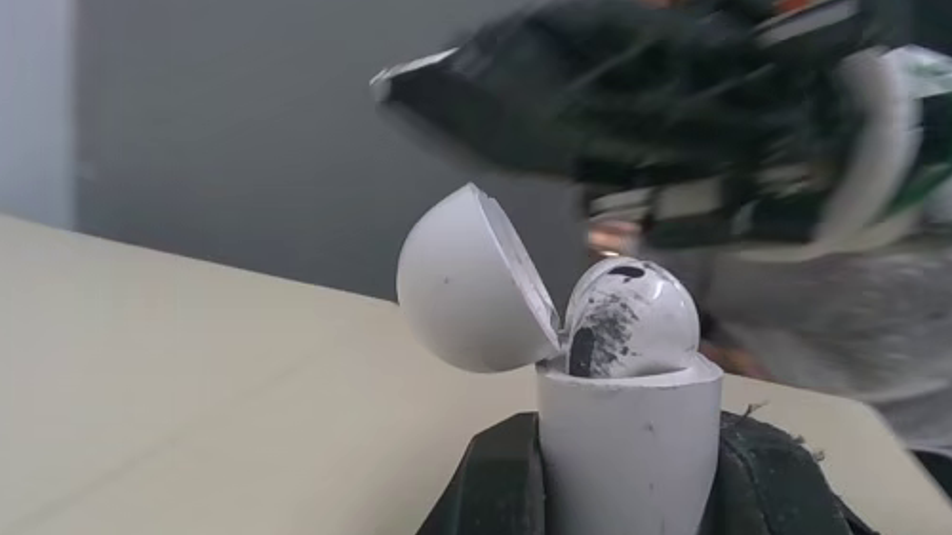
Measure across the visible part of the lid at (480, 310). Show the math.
Physical size ≈ 1.9 cm
Edge pixels: (428, 211), (511, 370)
Size in the image = √((511 - 428)² + (370 - 211)²) = 179 px
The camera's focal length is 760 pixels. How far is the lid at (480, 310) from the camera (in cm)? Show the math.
Distance from the camera = focal length · physical size / size in the image = 760 · 1.9 / 179 = 8.1 cm
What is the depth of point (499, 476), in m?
0.076
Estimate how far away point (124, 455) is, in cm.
31.9
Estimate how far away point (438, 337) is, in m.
0.082
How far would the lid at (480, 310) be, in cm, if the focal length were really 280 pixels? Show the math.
Distance from the camera = focal length · physical size / size in the image = 280 · 1.9 / 179 = 3.0 cm
